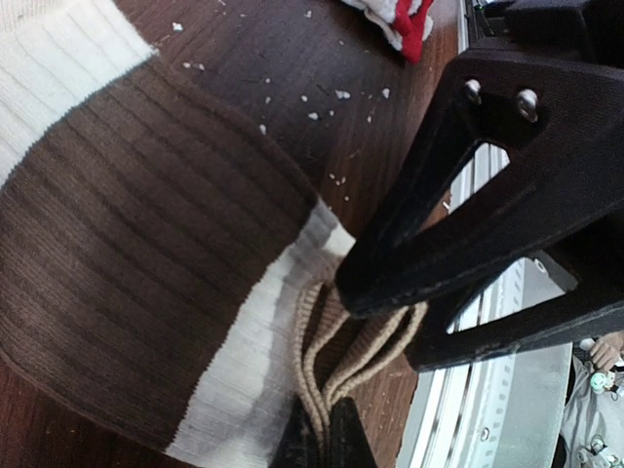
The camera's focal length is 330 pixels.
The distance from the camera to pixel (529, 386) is 258mm.
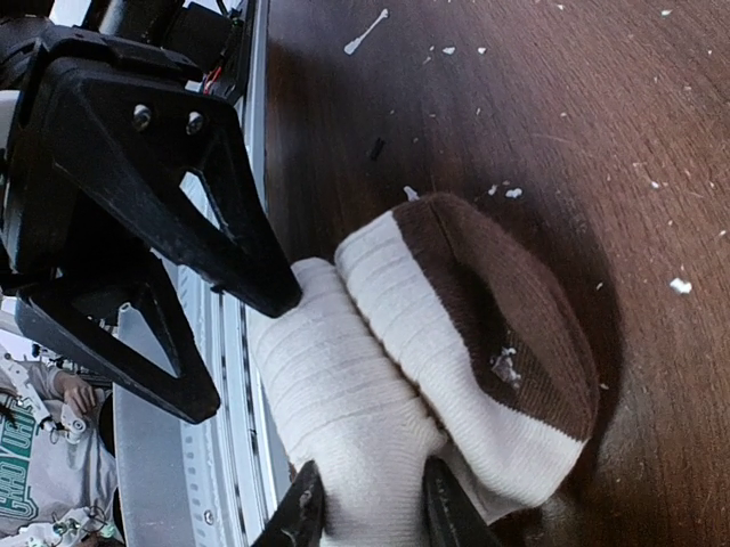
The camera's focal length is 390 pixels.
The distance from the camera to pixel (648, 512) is 54mm.
